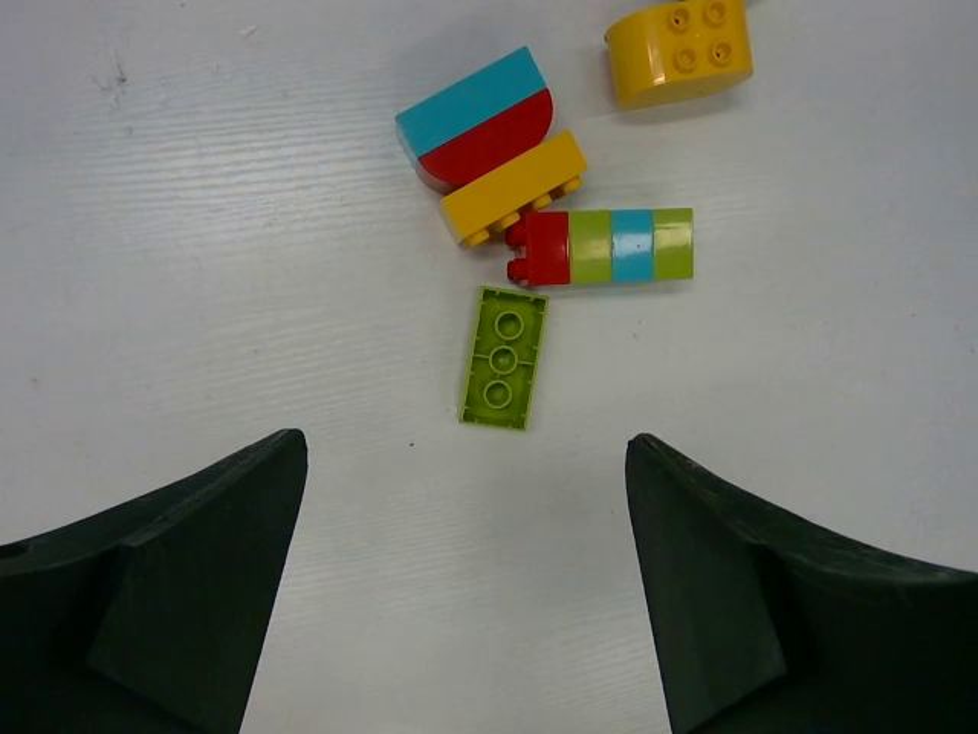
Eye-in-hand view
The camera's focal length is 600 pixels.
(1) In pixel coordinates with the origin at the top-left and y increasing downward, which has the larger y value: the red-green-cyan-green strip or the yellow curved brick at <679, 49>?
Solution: the red-green-cyan-green strip
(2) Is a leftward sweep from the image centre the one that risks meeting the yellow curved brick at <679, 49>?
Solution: no
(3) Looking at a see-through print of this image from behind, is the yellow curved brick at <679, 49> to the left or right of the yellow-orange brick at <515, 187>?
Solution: left
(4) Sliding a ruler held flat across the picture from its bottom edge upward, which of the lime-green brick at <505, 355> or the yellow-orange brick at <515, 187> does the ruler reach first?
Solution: the lime-green brick
